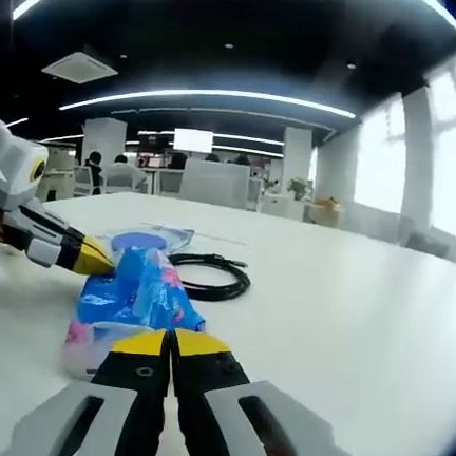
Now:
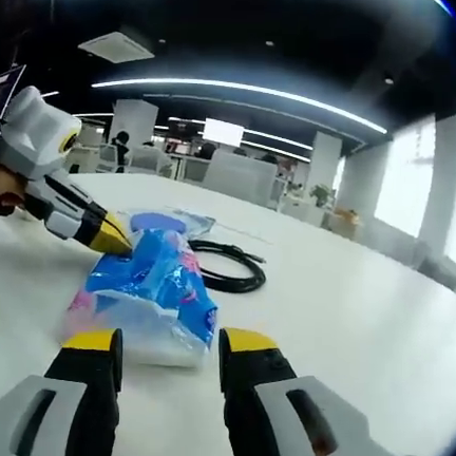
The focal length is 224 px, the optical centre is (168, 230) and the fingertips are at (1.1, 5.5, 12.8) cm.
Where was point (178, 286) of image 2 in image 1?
[167, 308]
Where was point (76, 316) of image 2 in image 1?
[71, 345]
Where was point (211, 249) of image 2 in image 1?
[193, 261]
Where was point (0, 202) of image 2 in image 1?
out of view
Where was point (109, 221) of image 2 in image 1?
[88, 243]
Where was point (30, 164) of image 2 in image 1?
[3, 195]
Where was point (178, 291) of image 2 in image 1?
[167, 313]
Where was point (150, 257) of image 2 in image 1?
[133, 275]
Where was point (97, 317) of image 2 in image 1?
[96, 344]
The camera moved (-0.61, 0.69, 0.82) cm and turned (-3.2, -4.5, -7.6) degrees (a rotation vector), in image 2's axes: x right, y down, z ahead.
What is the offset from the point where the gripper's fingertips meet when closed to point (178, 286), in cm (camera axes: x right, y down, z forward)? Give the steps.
In image 1: (167, 308)
Lens distortion: small
Without the rotation = (167, 308) rotated by (3.2, 4.5, 7.6) degrees = (175, 295)
Disparity in y = 295 − 286 = 9 px, too small to triangulate
Depth by eye ≈ 16.0 cm
Right of the camera = (x − centre x) × depth / focal length = (178 − 168) × 16.0 / 224 = 0.7 cm
Down from the camera = (y − centre y) × depth / focal length = (286 − 230) × 16.0 / 224 = 4.0 cm
Offset = (right, down, depth) − fingertips = (0.7, 4.0, 16.0) − (1.1, 5.5, 12.8) = (-0.4, -1.5, 3.2) cm
Would the fingertips close on that exact spot? no
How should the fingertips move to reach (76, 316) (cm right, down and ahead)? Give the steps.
In image 1: (71, 345)
Lens distortion: too large to triangulate
Depth by eye ≈ 14.0 cm
Right of the camera ≈ -6.5 cm
Down from the camera ≈ 6.0 cm
Offset = (right, down, depth) − fingertips = (-6.5, 6.0, 14.0) − (1.1, 5.5, 12.8) = (-7.6, 0.5, 1.2) cm
Would the fingertips close on that exact spot? no
